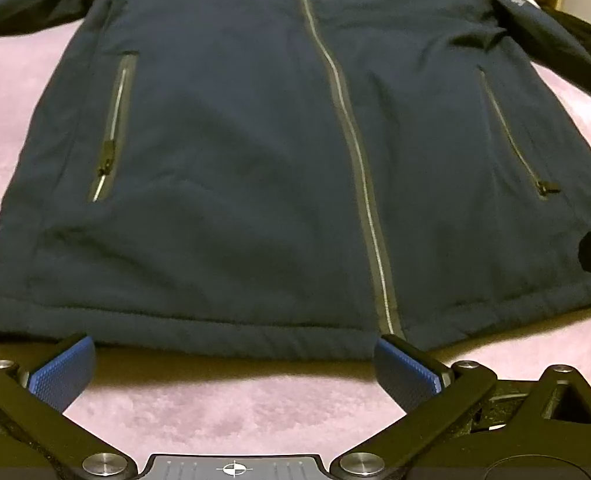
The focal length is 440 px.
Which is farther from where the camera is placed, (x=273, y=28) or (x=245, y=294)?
(x=273, y=28)

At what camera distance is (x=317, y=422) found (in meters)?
0.23

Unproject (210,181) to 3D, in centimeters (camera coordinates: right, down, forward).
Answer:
(-5.3, -3.7, 26.6)

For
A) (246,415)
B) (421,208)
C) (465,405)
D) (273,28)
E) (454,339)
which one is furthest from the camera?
(273,28)

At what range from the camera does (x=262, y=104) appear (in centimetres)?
31.5

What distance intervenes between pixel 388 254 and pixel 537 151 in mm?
207

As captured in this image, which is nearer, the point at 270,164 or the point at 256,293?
the point at 256,293

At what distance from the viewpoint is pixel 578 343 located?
292 millimetres

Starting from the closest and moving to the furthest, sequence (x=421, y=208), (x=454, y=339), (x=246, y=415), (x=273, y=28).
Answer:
(x=246, y=415), (x=454, y=339), (x=421, y=208), (x=273, y=28)

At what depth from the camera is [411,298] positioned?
0.27 metres

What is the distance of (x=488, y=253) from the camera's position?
0.29 metres

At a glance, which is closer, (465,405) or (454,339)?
(465,405)

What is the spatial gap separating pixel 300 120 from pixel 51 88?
19.9cm

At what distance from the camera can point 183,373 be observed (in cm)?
23.2

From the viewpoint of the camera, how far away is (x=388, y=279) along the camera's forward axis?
272mm

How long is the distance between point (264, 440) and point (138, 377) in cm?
8.0

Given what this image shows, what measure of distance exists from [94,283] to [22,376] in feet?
0.45

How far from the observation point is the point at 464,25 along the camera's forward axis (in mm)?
437

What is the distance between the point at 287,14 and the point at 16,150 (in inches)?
11.78

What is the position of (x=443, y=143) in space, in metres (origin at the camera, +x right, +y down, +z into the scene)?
(0.120, -0.076, 0.328)

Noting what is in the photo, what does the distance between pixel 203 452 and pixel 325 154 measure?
212mm

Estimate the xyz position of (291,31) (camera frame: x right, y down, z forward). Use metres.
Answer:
(0.001, -0.205, 0.390)

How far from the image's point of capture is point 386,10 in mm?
447
